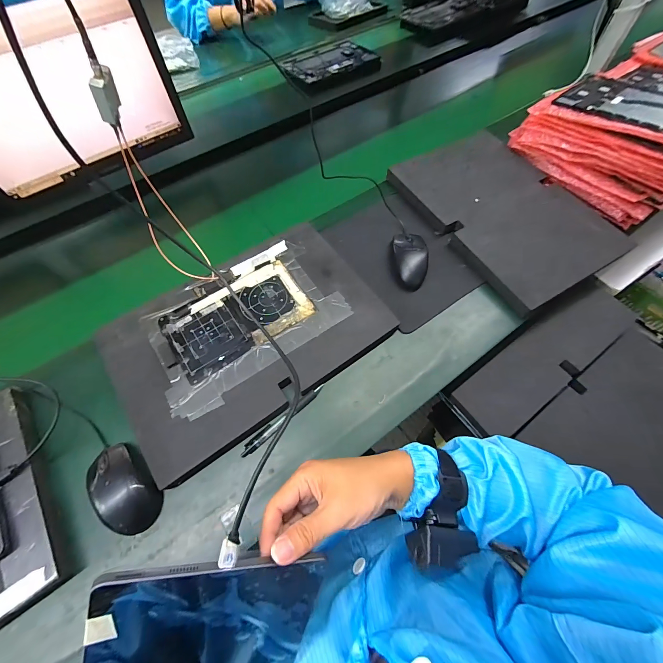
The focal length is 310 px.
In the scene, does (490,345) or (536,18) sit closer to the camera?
(490,345)

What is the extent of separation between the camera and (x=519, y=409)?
51.3 centimetres

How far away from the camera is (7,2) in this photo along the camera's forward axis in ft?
1.308

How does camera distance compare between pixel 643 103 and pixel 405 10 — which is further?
pixel 405 10

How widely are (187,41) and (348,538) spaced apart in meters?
1.329

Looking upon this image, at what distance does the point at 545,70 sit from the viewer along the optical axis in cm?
100.7

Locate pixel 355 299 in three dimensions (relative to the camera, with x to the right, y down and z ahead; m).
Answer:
(0.038, -0.051, 0.487)

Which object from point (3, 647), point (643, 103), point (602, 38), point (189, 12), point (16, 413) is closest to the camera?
point (3, 647)

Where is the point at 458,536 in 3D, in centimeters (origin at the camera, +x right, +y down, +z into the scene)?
(12.7, 20.6, 30.9)

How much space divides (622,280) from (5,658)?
3.706ft

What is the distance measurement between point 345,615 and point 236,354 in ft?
1.079

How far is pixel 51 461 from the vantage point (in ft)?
1.292

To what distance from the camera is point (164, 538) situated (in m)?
0.368

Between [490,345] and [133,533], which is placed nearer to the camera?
[133,533]

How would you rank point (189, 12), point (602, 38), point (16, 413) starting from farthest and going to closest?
point (189, 12), point (602, 38), point (16, 413)

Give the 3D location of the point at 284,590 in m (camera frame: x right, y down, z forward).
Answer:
(-0.039, 0.212, 0.252)

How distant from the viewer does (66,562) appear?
346 millimetres

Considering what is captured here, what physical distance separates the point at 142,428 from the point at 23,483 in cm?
13.9

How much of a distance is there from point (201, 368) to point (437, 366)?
0.344 metres

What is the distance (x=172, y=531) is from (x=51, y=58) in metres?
0.694

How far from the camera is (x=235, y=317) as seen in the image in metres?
0.471

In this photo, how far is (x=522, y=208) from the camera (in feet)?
1.865

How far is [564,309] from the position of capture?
0.576m
